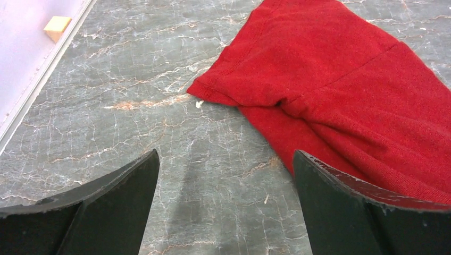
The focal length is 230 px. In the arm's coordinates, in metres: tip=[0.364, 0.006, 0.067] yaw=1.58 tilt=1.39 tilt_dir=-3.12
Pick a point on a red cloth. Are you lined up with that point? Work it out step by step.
Red cloth: pixel (329, 85)
Spot straight below the gripper: (231, 180)
Offset right in the picture ~ 0.082 m
Offset up in the picture ~ 0.061 m
Picture right, in the arm's axes = (cos(yaw), sin(yaw)) = (cos(1.58), sin(1.58)) = (-0.009, 1.000)
Picture up, in the arm's axes = (-sin(yaw), cos(yaw)) = (-1.000, -0.009)
Move = offset right * picture right + offset up * picture up = 0.082 * (-0.009, 1.000) + 0.061 * (-1.000, -0.009) = (-0.062, 0.081) m
Goal = tip + move = (0.364, 0.006) + (-0.062, 0.081) = (0.302, 0.087) m
Length of the move = sqrt((-0.062)**2 + 0.081**2) = 0.102 m
Lined up (within 0.02 m)? 0.102 >= 0.02, so no
